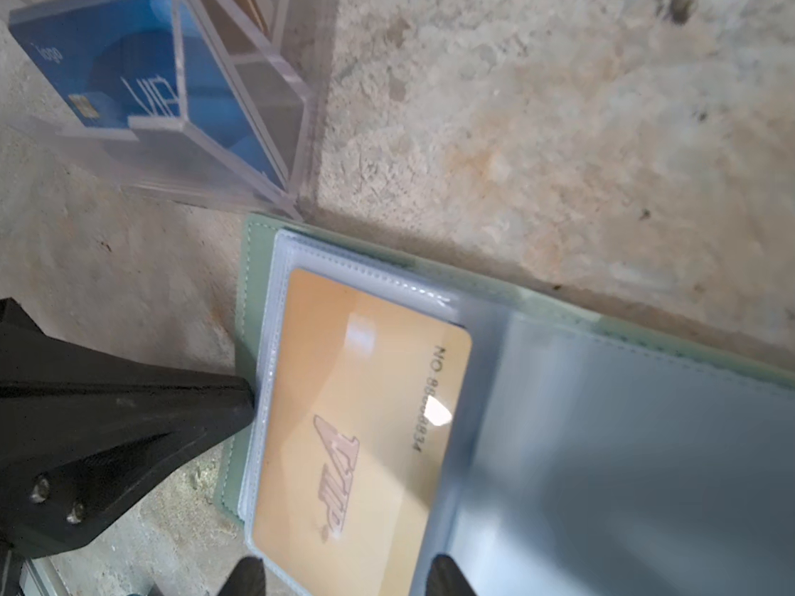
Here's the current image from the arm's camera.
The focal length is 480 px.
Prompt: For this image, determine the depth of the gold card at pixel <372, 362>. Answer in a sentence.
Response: The distance between the lens and the gold card at pixel <372, 362> is 5 in.

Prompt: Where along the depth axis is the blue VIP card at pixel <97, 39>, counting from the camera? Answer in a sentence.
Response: The blue VIP card at pixel <97, 39> has a depth from the camera of 5 in.

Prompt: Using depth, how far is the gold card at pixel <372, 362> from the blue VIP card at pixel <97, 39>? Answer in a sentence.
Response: A string stretched from the gold card at pixel <372, 362> to the blue VIP card at pixel <97, 39> would measure 4 in.

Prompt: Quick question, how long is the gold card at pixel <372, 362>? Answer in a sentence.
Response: Physically, the gold card at pixel <372, 362> is about 3 in in length.

